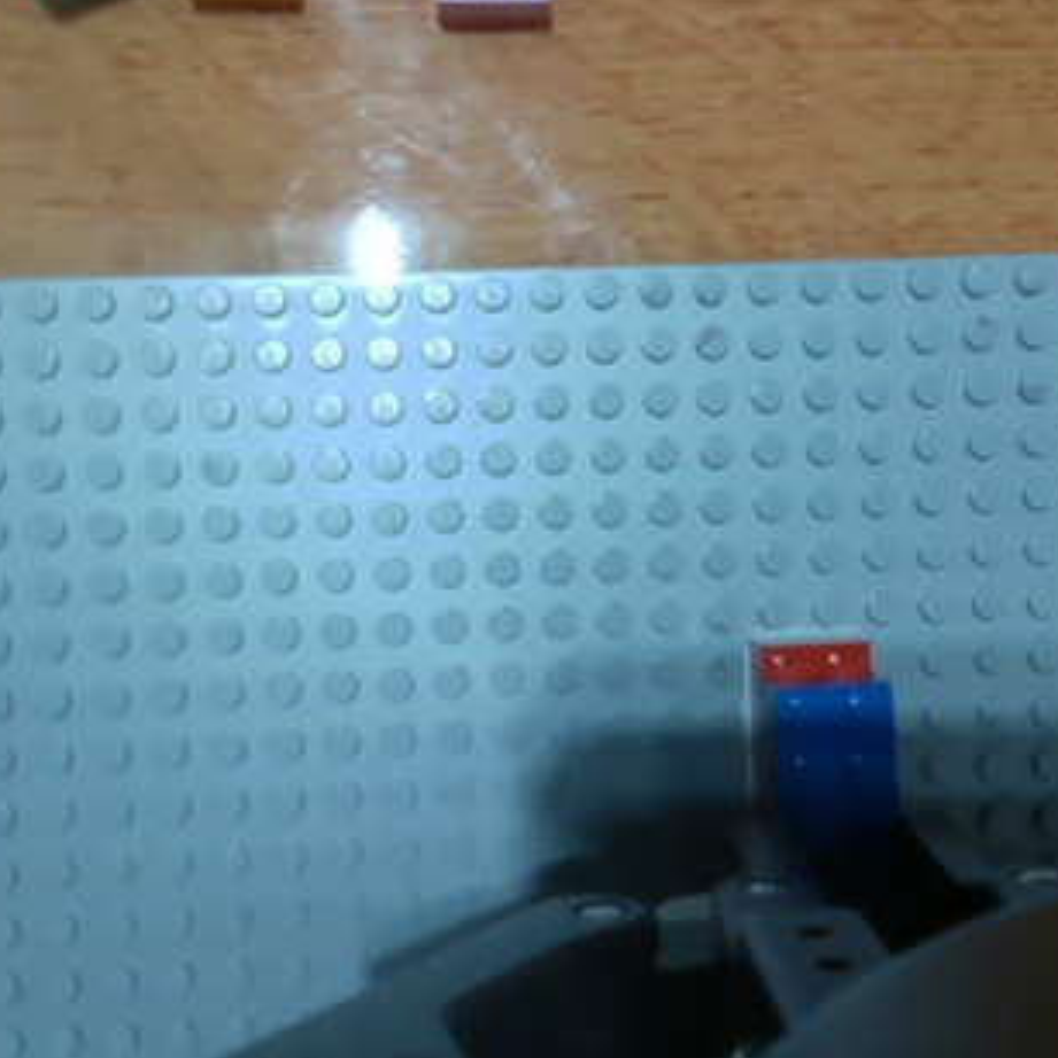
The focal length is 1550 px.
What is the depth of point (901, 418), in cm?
23.1
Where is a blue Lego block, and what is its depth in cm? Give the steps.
Position in the image: (839, 790)
Opposite edges: (777, 768), (894, 760)
Size in the image = √((894 - 777)² + (768 - 760)²) = 117 px
Physical size ≈ 1.4 cm
Depth = focal length · physical size / size in the image = 1550 · 1.4 / 117 = 18.5 cm
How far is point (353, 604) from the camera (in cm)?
22.5
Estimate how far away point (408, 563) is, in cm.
22.6
